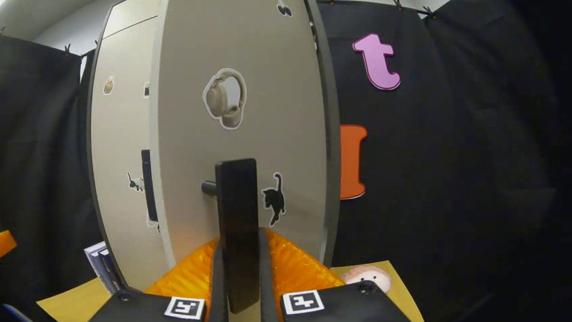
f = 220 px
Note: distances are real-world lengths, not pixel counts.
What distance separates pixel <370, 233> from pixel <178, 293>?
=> ~41.9 centimeters
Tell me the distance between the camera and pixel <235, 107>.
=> ~13.0 centimeters
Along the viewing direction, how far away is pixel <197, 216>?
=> ~11.6 centimeters
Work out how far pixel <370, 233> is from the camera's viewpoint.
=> ~40.9 centimeters
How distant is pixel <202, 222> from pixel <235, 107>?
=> ~8.4 centimeters
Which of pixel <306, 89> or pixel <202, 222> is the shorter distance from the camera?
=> pixel <202, 222>
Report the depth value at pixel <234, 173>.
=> ~11.4 centimeters
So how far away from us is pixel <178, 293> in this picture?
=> ~7.1 centimeters
